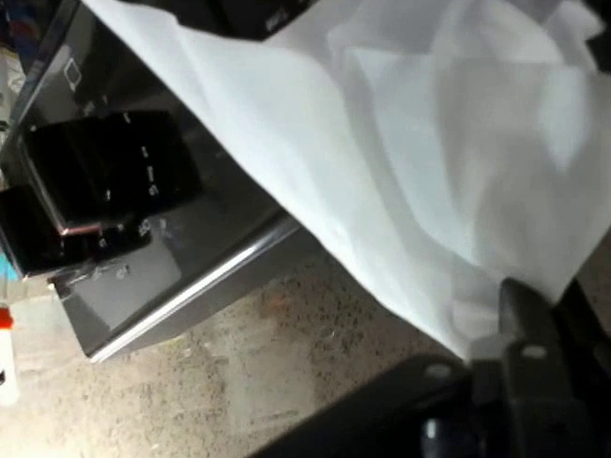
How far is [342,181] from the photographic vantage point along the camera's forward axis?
0.18 metres

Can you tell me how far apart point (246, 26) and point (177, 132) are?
0.287 ft

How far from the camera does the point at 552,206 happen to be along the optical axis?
6.12 inches

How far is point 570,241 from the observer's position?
0.501ft

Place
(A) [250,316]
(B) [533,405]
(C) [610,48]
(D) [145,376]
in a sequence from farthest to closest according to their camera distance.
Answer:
(D) [145,376], (A) [250,316], (C) [610,48], (B) [533,405]

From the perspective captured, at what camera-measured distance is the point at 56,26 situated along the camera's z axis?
0.38m

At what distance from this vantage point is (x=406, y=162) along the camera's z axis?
170 millimetres

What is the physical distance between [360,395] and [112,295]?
0.32 m

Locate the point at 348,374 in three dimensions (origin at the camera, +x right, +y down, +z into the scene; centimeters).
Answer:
(2.7, 9.0, 42.4)

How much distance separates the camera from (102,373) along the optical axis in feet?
2.57

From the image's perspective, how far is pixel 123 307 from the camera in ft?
1.33

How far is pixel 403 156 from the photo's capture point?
0.17 m

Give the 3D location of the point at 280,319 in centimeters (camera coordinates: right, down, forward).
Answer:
(-1.7, 6.3, 48.7)

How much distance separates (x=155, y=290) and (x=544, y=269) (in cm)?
25.5

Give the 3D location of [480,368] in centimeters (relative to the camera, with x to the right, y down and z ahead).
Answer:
(3.3, 2.6, 12.6)

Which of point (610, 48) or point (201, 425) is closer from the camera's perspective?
point (610, 48)

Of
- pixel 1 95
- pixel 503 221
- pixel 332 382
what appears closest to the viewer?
pixel 503 221

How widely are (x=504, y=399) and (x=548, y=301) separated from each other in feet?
0.18

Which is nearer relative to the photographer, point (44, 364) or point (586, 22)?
point (586, 22)

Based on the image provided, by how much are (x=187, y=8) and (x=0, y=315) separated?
53.5 cm

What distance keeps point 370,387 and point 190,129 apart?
9.11 inches

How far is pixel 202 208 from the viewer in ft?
1.07

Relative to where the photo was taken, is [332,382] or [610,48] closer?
[610,48]
